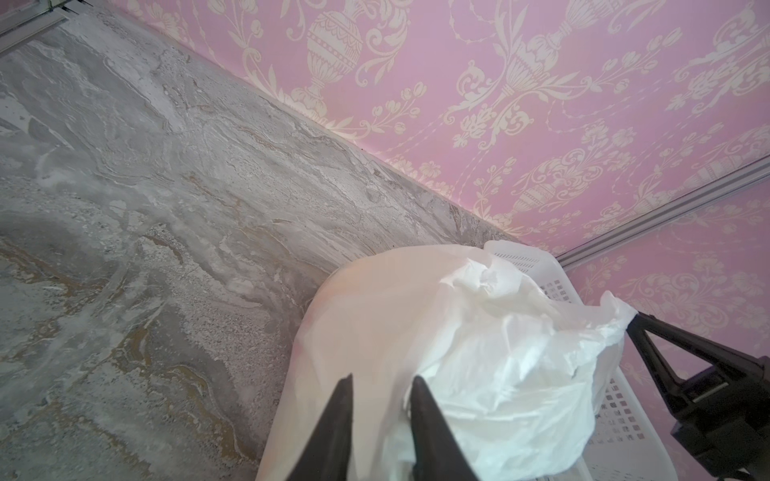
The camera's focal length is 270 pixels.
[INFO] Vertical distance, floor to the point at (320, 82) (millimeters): 51
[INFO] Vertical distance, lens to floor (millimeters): 279
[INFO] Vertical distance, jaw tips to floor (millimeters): 192
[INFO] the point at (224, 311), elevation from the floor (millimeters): 0
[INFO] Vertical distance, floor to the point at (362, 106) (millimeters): 57
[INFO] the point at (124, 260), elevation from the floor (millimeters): 0
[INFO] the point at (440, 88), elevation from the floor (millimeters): 159
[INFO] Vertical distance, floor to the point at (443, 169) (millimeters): 41
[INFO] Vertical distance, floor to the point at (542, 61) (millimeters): 283
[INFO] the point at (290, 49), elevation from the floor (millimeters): 68
